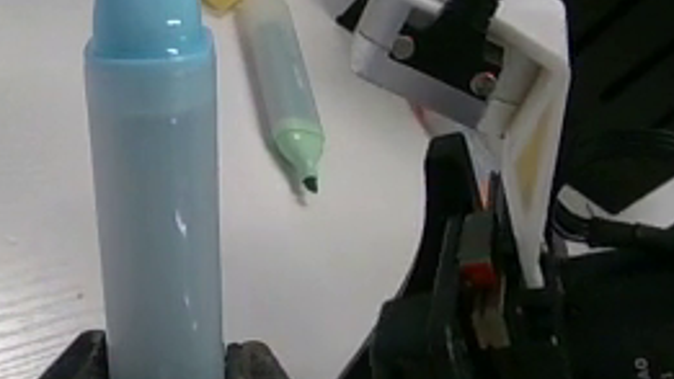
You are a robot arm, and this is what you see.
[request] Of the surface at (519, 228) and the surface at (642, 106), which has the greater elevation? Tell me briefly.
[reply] Of the surface at (519, 228) and the surface at (642, 106), the surface at (519, 228) is higher.
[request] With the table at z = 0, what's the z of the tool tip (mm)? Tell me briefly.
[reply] The tool tip's height over the table is 145 millimeters.
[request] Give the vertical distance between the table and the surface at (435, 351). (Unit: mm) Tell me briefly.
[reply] The surface at (435, 351) is 132 millimeters above the table.
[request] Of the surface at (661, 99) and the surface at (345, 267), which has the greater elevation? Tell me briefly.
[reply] Of the surface at (661, 99) and the surface at (345, 267), the surface at (661, 99) is higher.
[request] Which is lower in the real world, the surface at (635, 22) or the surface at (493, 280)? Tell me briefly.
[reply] The one that's lower is the surface at (635, 22).
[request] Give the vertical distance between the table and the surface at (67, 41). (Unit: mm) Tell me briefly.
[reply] Relative to the table, the height of the surface at (67, 41) is 0 millimeters.
